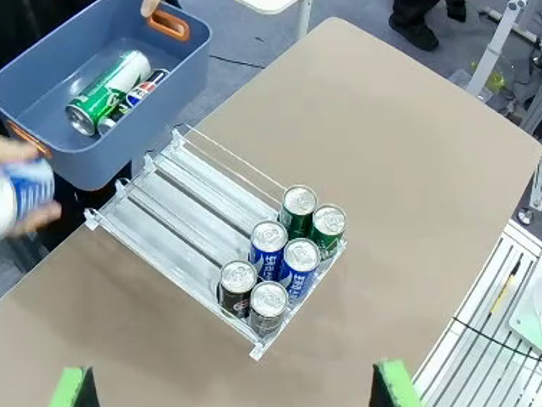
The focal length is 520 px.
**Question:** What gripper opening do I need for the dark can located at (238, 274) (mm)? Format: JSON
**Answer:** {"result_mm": 47}

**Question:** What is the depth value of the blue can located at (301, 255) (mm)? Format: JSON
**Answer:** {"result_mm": 705}

